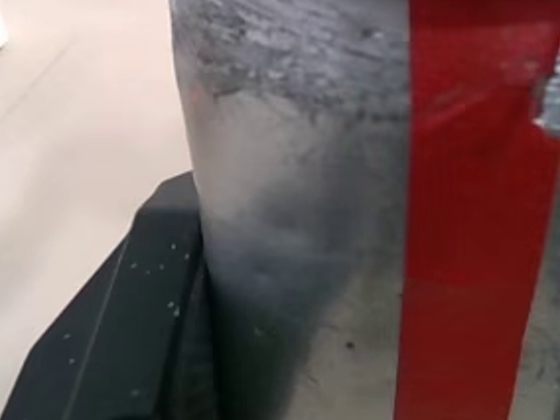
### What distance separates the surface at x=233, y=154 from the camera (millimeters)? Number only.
61

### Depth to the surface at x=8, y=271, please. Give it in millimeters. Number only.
309

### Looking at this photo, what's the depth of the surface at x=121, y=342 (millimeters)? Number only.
65

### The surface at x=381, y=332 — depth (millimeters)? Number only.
62

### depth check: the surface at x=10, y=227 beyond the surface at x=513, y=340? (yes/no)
Yes.

